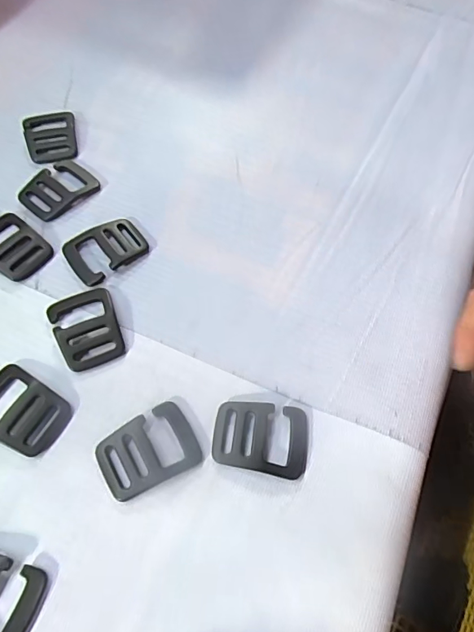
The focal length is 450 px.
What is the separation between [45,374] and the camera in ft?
0.724

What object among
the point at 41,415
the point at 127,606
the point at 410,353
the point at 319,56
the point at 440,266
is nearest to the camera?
the point at 127,606

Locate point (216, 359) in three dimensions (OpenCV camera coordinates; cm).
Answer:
(-1.0, 2.2, 22.9)

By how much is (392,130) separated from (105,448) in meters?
0.279

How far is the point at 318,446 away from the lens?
0.211m

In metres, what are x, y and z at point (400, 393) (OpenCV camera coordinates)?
(0.082, 0.039, 0.224)

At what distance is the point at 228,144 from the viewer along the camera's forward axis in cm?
30.0

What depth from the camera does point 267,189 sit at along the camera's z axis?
28.5 centimetres

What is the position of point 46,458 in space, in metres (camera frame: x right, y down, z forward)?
(-0.086, 0.064, 0.201)

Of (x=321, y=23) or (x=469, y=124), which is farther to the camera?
(x=321, y=23)

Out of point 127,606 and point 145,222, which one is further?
point 145,222

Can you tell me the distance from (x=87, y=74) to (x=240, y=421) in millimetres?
269

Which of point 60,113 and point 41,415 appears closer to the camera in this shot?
point 41,415

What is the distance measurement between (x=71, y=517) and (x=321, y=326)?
150 millimetres

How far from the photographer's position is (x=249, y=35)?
349mm

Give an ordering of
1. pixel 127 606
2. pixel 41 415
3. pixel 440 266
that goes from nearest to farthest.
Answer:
pixel 127 606 < pixel 41 415 < pixel 440 266

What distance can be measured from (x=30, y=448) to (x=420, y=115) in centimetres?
33.0

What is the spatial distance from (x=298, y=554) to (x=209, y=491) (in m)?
0.046

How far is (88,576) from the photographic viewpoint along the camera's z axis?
0.182 m

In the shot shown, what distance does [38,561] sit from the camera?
0.183m

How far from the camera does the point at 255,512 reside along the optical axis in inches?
7.73

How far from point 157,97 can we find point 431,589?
41.0 centimetres

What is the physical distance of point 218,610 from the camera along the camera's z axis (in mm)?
180
